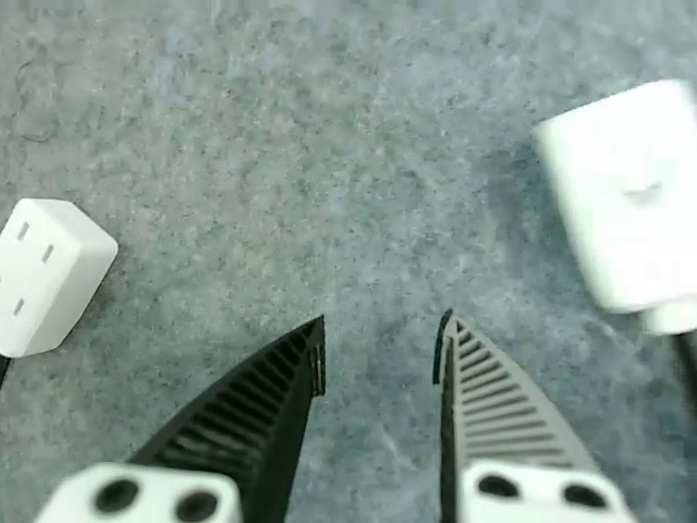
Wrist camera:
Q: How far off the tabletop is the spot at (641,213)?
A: Approximately 1.9 cm.
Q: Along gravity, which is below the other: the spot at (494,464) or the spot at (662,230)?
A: The spot at (662,230).
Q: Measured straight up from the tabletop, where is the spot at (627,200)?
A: Approximately 1.8 cm.
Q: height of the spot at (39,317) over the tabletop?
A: Approximately 2.1 cm.
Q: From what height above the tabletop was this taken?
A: Approximately 14.1 cm.
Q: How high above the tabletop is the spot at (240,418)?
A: Approximately 5.7 cm.
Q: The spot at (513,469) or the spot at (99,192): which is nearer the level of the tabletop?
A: The spot at (99,192).
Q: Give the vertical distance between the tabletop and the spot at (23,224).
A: Approximately 2.2 cm.
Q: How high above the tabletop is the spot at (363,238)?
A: Approximately 0.0 cm.
